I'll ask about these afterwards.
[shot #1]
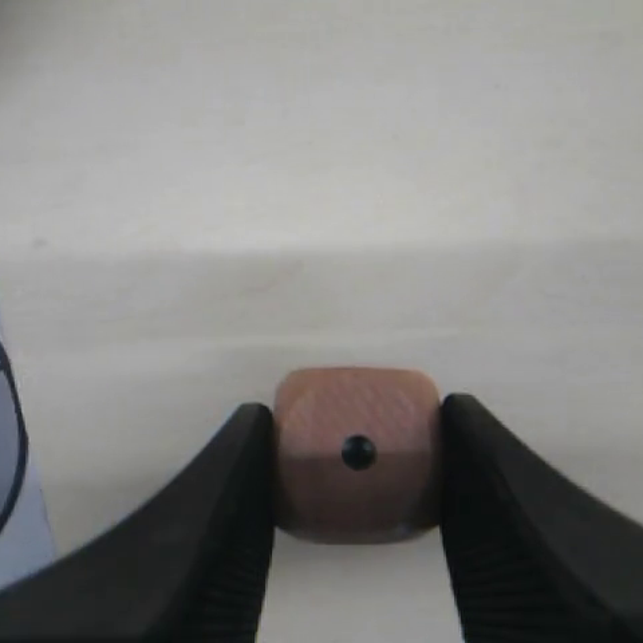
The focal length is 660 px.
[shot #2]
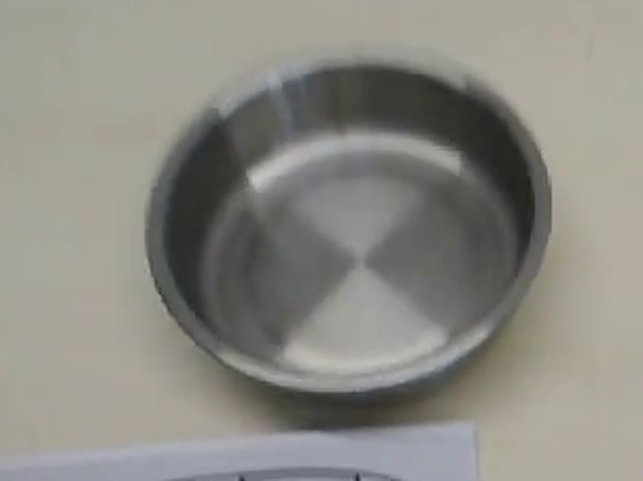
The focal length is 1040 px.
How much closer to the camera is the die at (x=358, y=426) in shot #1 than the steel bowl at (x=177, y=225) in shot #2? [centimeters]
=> 36.6
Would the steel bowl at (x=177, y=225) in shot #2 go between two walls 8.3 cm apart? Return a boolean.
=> False
